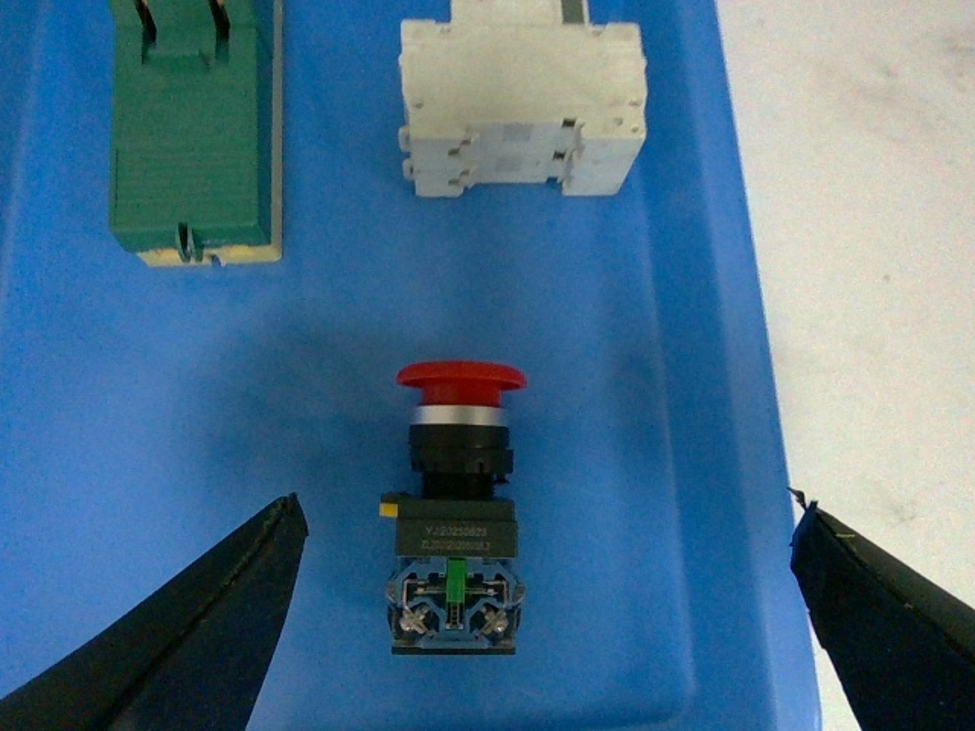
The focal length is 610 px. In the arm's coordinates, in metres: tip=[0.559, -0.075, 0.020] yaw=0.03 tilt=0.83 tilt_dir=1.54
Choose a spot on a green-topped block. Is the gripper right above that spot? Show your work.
Green-topped block: pixel (192, 131)
Spot straight below the gripper: (501, 524)
Gap right in the picture ≈ -0.092 m
Gap up in the picture ≈ 0.109 m
Picture right, in the arm's axes = (cos(yaw), sin(yaw)) = (cos(0.03), sin(0.03)) = (1.000, 0.030)
Picture up, in the arm's axes = (-sin(yaw), cos(yaw)) = (-0.030, 1.000)
Move = gap right × picture right + gap up × picture up = -0.092 × (1.000, 0.030) + 0.109 × (-0.030, 1.000) = (-0.095, 0.106) m
Goal = tip + move = (0.559, -0.075) + (-0.095, 0.106) = (0.464, 0.031) m
Distance to move = √((-0.095)² + 0.106²) = 0.142 m
Lined up (within 0.02 m)? 0.142 ≥ 0.02, so no
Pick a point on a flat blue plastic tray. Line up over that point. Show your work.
Flat blue plastic tray: pixel (137, 428)
Spot straight below the gripper: (501, 524)
Gap right in the picture ≈ -0.109 m
Gap up in the picture ≈ 0.028 m
Picture right, in the arm's axes = (cos(yaw), sin(yaw)) = (cos(0.03), sin(0.03)) = (1.000, 0.030)
Picture up, in the arm's axes = (-sin(yaw), cos(yaw)) = (-0.030, 1.000)
Move = gap right × picture right + gap up × picture up = -0.109 × (1.000, 0.030) + 0.028 × (-0.030, 1.000) = (-0.110, 0.025) m
Goal = tip + move = (0.559, -0.075) + (-0.110, 0.025) = (0.449, -0.050) m
Distance to move = √((-0.110)² + 0.025²) = 0.113 m
Lined up to begin with (within 0.02 m)? 0.113 ≥ 0.02, so no
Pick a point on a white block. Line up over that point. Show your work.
White block: pixel (520, 98)
Spot straight below the gripper: (501, 524)
Gap right in the picture ≈ 0.003 m
Gap up in the picture ≈ 0.122 m
Picture right, in the arm's axes = (cos(yaw), sin(yaw)) = (cos(0.03), sin(0.03)) = (1.000, 0.030)
Picture up, in the arm's axes = (-sin(yaw), cos(yaw)) = (-0.030, 1.000)
Move = gap right × picture right + gap up × picture up = 0.003 × (1.000, 0.030) + 0.122 × (-0.030, 1.000) = (-0.001, 0.122) m
Goal = tip + move = (0.559, -0.075) + (-0.001, 0.122) = (0.558, 0.047) m
Distance to move = √((-0.001)² + 0.122²) = 0.122 m
Lined up to begin with (within 0.02 m)? 0.122 ≥ 0.02, so no
